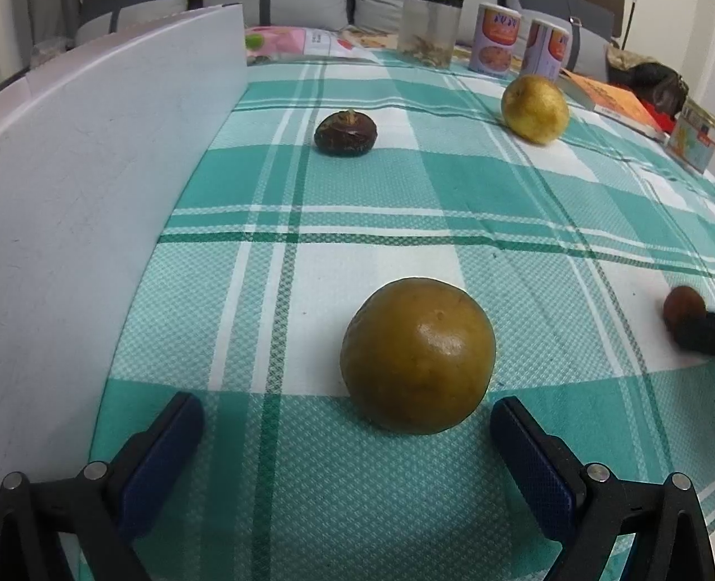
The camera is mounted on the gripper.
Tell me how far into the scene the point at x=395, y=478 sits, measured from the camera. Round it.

0.10 meters

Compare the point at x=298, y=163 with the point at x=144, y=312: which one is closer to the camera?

The point at x=144, y=312

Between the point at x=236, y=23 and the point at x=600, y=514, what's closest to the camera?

The point at x=600, y=514

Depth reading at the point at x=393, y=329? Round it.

0.09 meters

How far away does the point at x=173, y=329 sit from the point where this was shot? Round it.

0.13 meters

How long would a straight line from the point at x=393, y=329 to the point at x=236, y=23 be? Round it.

0.32 meters

